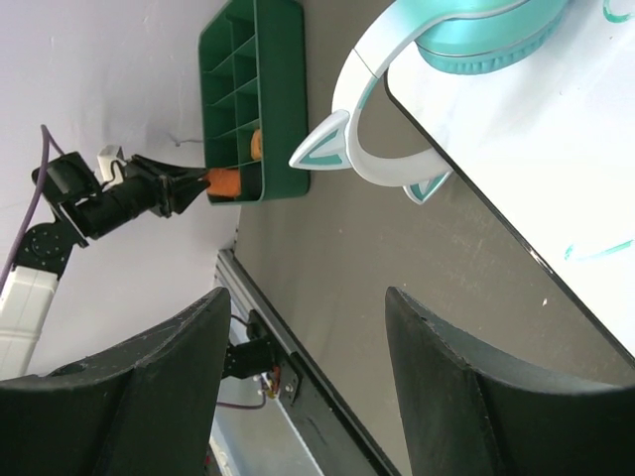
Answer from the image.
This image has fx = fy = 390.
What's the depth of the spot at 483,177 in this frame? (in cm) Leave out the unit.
30.9

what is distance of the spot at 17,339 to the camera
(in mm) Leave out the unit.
494

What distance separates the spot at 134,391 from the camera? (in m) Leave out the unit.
0.067

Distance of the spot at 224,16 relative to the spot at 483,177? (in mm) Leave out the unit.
500

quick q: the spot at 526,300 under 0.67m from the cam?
yes

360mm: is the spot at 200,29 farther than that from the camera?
yes

